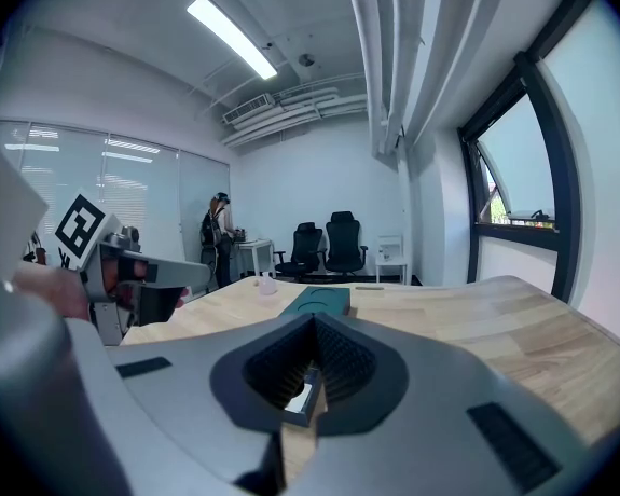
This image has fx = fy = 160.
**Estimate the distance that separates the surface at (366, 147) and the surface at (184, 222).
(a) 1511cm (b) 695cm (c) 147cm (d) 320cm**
d

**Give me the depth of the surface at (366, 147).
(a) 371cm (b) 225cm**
b

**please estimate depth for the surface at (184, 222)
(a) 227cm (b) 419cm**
a

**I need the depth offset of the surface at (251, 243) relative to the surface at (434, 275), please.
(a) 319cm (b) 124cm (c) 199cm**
b

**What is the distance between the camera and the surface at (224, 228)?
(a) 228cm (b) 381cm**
a

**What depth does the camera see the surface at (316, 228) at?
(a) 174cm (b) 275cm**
b

